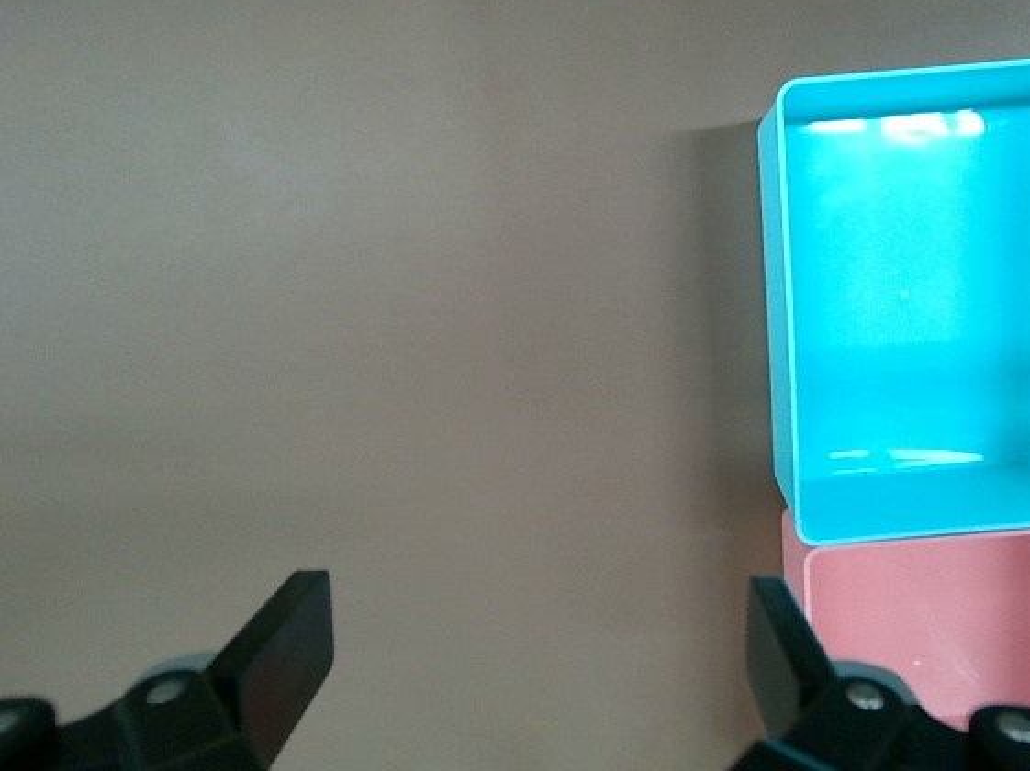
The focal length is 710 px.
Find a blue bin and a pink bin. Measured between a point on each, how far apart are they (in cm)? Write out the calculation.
Blue bin: pixel (951, 210), depth: about 56.4 cm
Pink bin: pixel (1021, 615), depth: about 61.0 cm
Difference in the image plane: about 35.4 cm
Depth difference = 61.0 - 56.4 = 4.6 cm
Distance = sqrt(difference in the image plane^2 + depth difference^2) = sqrt(35.4^2 + 4.6^2) = 35.7 cm
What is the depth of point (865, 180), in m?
0.562
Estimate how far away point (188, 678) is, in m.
0.109
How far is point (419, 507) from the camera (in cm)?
60.0
